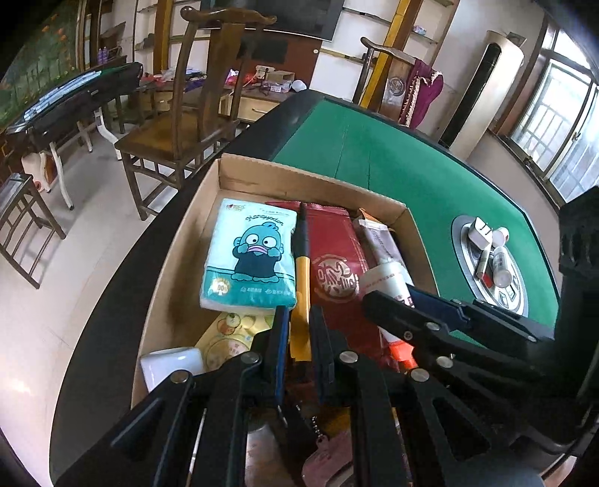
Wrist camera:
**Question:** The yellow packet at (x=232, y=333) — depth?
(A) 5.0in (B) 9.8in
**Answer:** A

**Question:** Depth of point (x=167, y=335) from the viewer?
(A) 11.2in (B) 4.9in (C) 7.4in
**Answer:** B

**Question:** Please verify whether the lens is less than 20in from the red packet at (x=337, y=255).
(A) Yes (B) No
**Answer:** A

**Question:** Is it the open cardboard box at (x=311, y=176) or the tissue pack at (x=249, y=255) that's farther from the camera?
(A) the open cardboard box (B) the tissue pack
**Answer:** A

**Question:** How far off is the black cap at (x=301, y=251) from whoever took this picture?
(A) 12.2in (B) 5.6in (C) 2.6in (D) 1.2in
**Answer:** B

**Question:** For the green table at (x=374, y=157) and the orange cap at (x=404, y=354), which is farther from the camera?
(A) the orange cap (B) the green table
**Answer:** B

**Question:** What depth would a depth sensor at the camera report for the metal disc at (x=461, y=255)?
(A) 20.3in (B) 10.6in (C) 38.9in
**Answer:** B

